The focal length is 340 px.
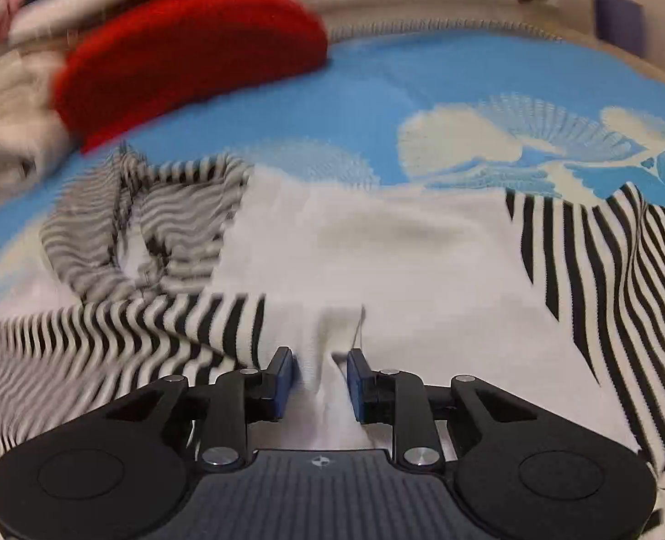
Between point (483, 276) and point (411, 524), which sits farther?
point (483, 276)

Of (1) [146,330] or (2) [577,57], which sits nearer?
(1) [146,330]

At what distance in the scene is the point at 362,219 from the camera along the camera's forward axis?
8.55 inches

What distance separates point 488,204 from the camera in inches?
8.34

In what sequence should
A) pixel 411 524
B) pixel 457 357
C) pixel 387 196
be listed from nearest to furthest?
pixel 411 524 < pixel 457 357 < pixel 387 196

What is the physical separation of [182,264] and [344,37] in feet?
2.982

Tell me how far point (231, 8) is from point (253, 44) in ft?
0.274

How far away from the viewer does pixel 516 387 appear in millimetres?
131

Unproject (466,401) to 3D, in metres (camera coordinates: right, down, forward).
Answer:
(0.033, 0.032, 0.075)

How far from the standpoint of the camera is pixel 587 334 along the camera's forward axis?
0.143m

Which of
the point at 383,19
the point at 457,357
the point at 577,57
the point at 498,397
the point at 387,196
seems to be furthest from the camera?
the point at 383,19

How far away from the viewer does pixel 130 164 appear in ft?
1.131

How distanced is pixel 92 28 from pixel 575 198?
895 millimetres

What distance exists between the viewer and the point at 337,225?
0.715 feet

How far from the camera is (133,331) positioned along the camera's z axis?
0.185 meters

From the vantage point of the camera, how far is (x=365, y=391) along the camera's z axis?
0.096 metres

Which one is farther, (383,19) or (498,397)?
(383,19)

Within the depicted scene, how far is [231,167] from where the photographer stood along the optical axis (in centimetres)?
28.2

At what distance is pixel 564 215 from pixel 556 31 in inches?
43.90

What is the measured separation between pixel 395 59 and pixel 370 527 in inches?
27.69

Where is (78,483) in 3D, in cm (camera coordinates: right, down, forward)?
(-4.3, 3.7, 3.8)

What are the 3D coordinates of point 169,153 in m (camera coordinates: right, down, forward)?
(-0.235, -0.171, 0.437)

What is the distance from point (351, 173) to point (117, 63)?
53.5 centimetres
